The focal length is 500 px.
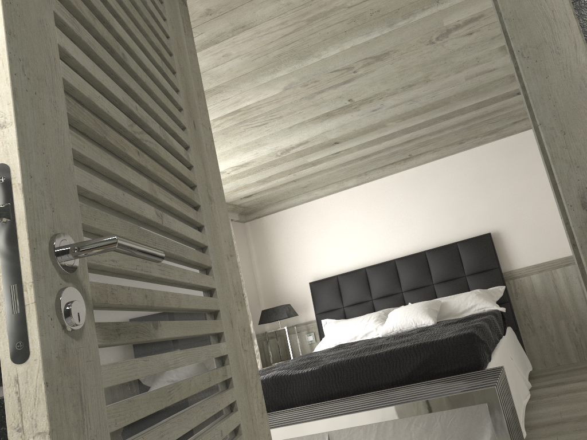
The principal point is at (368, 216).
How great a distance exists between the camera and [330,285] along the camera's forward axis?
6.43m

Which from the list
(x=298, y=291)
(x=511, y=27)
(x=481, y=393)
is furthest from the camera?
(x=298, y=291)

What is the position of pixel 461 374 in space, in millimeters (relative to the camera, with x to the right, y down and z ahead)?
(561, 959, 3025)

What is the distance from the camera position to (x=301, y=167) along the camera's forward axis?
5.61 meters

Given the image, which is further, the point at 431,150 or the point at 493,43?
the point at 431,150

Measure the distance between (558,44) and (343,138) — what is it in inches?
155

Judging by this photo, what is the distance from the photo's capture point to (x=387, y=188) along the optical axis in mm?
6458

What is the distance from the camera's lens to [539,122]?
3.92 feet

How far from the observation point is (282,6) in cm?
279

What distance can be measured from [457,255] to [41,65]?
17.8 ft

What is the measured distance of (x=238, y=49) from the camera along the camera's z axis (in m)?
3.09

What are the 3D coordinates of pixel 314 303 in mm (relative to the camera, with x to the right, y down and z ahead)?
(-702, 1126, 6474)

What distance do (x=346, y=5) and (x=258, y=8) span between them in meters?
0.51

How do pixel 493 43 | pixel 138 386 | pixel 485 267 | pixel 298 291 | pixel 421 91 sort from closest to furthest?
1. pixel 138 386
2. pixel 493 43
3. pixel 421 91
4. pixel 485 267
5. pixel 298 291

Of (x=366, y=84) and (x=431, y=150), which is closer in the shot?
(x=366, y=84)

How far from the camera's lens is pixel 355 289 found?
6.29m

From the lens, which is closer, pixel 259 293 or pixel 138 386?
pixel 138 386

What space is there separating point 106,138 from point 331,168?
4.95m

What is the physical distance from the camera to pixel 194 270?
1409mm

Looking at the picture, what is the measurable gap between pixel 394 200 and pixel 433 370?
3461mm

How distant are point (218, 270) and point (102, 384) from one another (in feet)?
2.73

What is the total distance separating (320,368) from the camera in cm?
341

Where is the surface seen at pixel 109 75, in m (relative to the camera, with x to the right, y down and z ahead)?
(-0.58, -0.31, 1.12)
